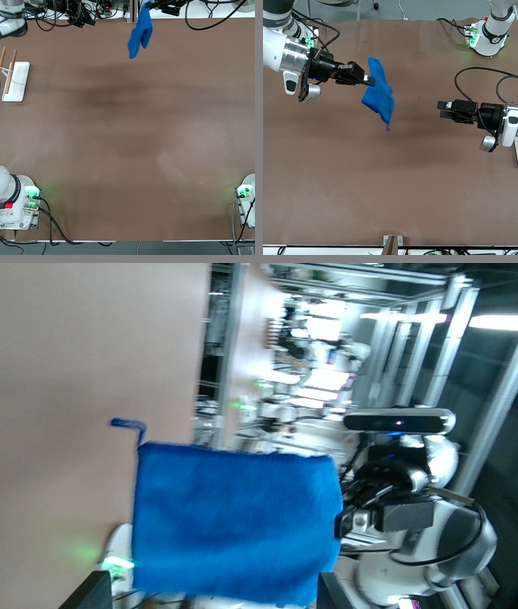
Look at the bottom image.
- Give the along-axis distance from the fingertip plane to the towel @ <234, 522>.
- 15 centimeters
